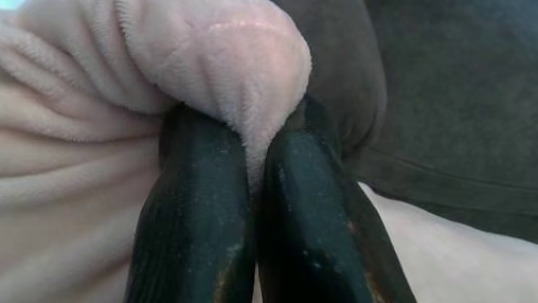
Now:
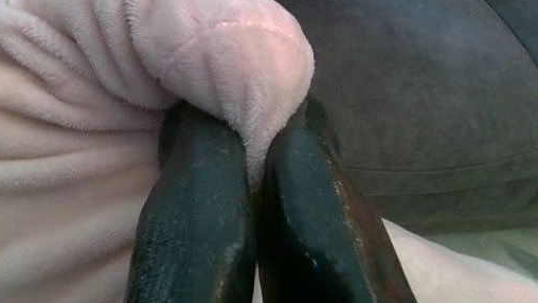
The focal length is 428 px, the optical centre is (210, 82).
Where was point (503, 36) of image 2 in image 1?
out of view
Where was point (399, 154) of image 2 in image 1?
[509, 167]
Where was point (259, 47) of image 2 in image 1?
moved
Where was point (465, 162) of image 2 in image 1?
out of view
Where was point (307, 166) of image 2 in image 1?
on the gripper
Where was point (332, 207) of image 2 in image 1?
on the gripper
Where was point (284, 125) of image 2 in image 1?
on the gripper
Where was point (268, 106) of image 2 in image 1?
moved
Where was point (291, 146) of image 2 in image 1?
on the gripper
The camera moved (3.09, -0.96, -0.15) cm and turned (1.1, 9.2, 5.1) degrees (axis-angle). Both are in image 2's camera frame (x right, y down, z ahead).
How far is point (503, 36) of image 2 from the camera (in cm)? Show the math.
Match in image 1: out of view, so can't triangulate
Depth by eye ≈ 69.4 cm
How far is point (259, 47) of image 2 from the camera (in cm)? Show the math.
Match in image 1: it moved, so can't triangulate
Depth by eye ≈ 7.4 cm
